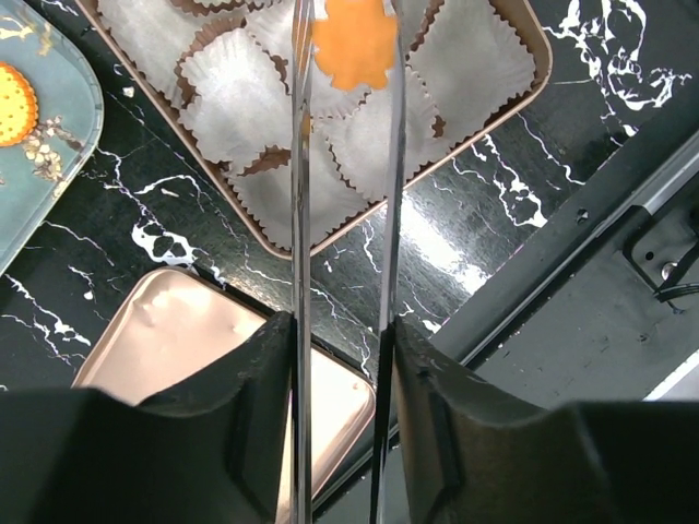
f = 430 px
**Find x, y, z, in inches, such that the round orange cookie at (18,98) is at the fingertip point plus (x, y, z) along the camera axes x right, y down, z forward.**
(-7.5, -4.5, 3.7)

